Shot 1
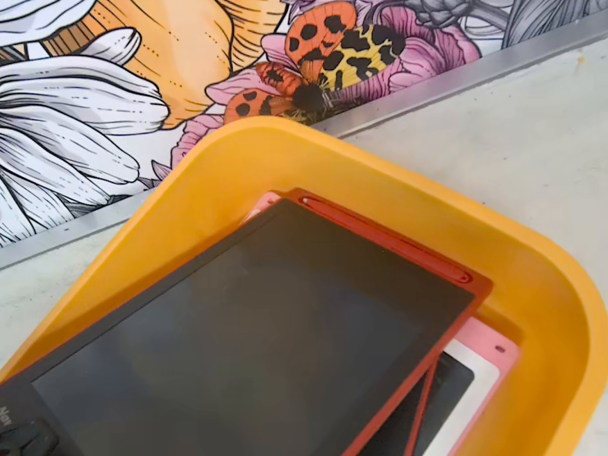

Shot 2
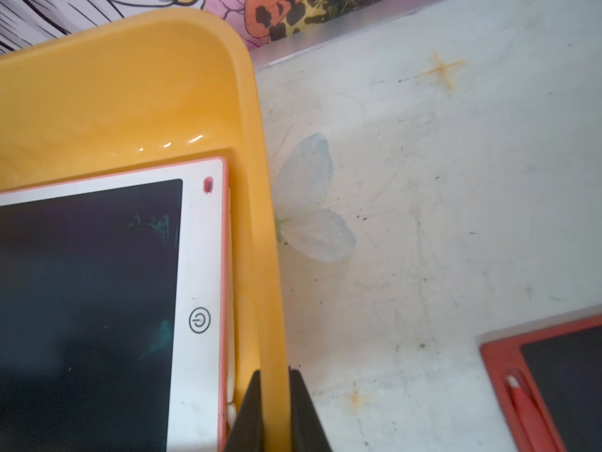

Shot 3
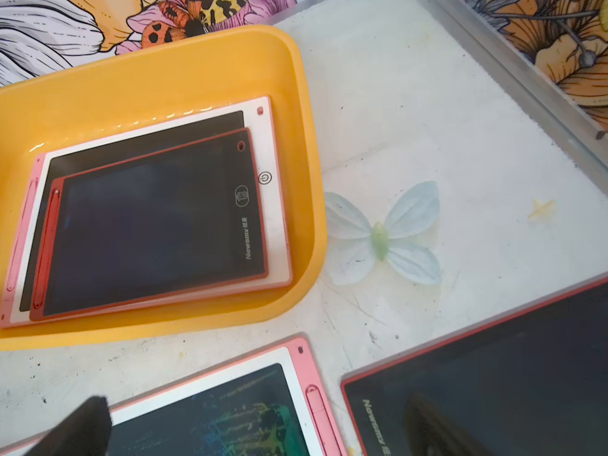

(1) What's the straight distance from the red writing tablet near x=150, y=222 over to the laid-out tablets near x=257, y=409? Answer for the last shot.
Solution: 7.2 inches.
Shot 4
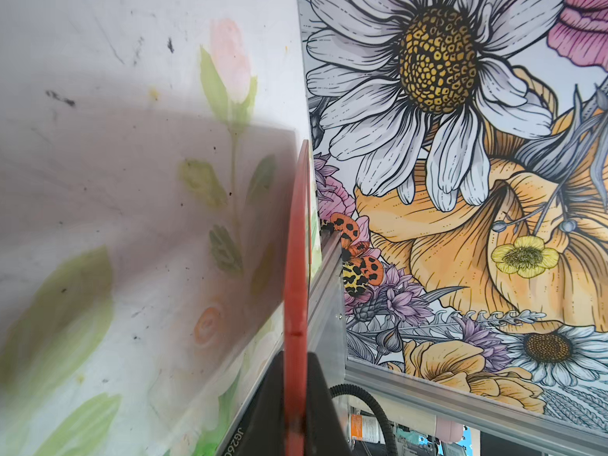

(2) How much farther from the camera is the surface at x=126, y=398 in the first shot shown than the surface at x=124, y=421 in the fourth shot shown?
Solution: 3.1 inches.
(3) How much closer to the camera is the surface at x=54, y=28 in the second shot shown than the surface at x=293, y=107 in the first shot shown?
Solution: 9.1 inches.
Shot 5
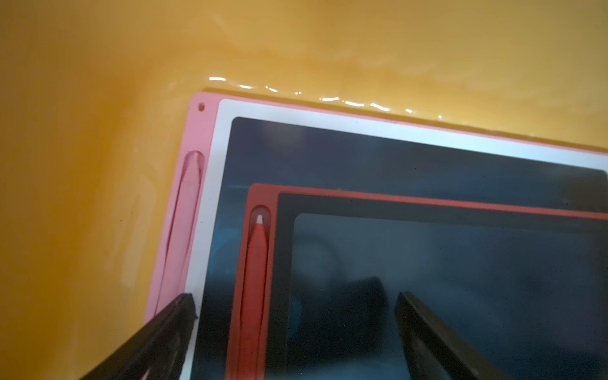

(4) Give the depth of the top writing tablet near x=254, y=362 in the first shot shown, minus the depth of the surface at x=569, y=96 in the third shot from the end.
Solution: -5.9 inches.
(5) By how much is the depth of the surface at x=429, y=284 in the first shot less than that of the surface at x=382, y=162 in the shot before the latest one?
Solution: 4.9 inches.
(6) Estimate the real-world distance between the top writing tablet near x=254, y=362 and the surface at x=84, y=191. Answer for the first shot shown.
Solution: 11.1 inches.
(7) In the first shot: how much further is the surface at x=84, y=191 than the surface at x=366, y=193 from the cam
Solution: 5.8 inches.
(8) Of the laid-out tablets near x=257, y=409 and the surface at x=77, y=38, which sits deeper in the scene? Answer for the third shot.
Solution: The surface at x=77, y=38.
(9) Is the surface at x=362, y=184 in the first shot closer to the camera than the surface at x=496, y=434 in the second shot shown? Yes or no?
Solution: No.
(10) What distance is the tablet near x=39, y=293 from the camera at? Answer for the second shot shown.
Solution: 5.6 inches.
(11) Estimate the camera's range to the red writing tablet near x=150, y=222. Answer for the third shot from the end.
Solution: 10.9 inches.
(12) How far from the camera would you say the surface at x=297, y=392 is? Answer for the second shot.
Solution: 3.0 inches.
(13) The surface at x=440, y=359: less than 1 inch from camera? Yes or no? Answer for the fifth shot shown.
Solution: No.
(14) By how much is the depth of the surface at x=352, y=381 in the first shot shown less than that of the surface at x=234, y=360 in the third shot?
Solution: 1.4 inches.
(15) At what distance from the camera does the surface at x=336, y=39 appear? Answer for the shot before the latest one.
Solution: 12.8 inches.
